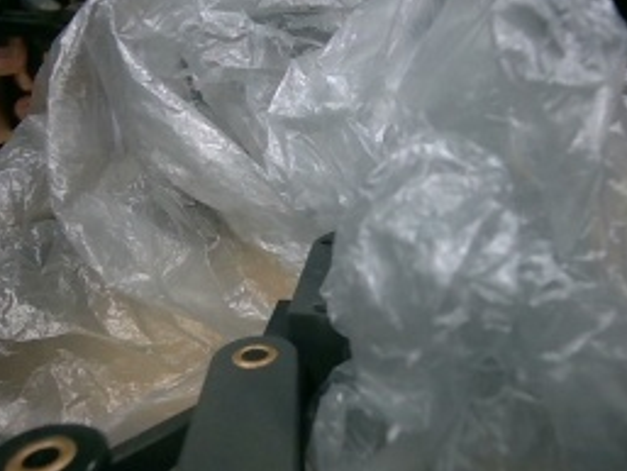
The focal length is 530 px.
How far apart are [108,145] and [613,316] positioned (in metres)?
0.18

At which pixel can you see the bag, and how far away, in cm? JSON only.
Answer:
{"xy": [455, 189], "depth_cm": 7.8}

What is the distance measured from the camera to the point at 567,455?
64 millimetres

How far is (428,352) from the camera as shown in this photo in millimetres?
72

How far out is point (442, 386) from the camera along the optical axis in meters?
0.07

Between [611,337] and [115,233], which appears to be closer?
[611,337]

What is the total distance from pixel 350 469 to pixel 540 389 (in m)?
0.03

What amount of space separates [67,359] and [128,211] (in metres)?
0.05

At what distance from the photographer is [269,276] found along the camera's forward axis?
6.26 inches

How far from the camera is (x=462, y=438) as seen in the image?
0.07 meters

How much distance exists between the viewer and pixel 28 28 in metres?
0.27

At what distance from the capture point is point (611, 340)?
0.06m

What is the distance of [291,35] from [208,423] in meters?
0.15

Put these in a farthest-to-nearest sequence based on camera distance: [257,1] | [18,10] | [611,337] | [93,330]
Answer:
[18,10], [257,1], [93,330], [611,337]

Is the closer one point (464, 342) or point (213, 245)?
point (464, 342)

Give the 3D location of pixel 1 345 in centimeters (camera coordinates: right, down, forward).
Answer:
(-8.3, 3.0, 15.5)

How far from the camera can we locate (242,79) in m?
0.18

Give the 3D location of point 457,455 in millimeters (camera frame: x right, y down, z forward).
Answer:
(20, 30, 70)
